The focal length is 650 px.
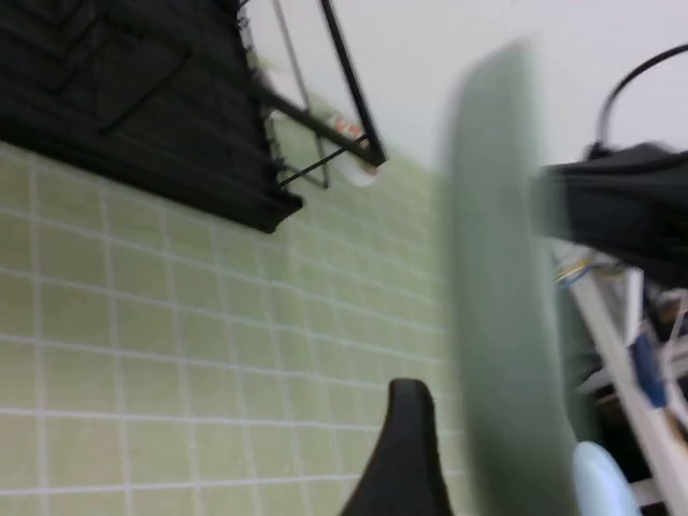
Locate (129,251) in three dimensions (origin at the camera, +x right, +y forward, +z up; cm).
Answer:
(-15.2, 46.9, 1.1)

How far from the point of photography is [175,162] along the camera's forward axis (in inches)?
19.99

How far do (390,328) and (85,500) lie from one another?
1.334 ft

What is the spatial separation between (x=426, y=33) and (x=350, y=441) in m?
0.489

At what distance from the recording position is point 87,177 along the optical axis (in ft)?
1.520

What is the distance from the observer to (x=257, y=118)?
25.51 inches

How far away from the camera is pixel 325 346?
0.597m

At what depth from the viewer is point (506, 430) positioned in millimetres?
120

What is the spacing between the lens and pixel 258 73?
0.680 metres

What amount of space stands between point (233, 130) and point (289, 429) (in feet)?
0.921

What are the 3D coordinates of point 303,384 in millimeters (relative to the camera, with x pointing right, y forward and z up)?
(-31, 547, -99)

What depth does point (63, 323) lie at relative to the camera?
399 mm

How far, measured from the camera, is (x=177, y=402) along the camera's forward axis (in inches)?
17.19

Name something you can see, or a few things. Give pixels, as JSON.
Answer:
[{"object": "mint plate", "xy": [506, 280]}]

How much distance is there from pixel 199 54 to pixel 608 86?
0.739 metres

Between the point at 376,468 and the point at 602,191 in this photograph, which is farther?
the point at 602,191

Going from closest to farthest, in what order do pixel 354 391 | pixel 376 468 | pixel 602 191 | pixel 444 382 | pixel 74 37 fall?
pixel 376 468
pixel 602 191
pixel 74 37
pixel 354 391
pixel 444 382

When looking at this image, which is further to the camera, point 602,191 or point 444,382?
point 444,382
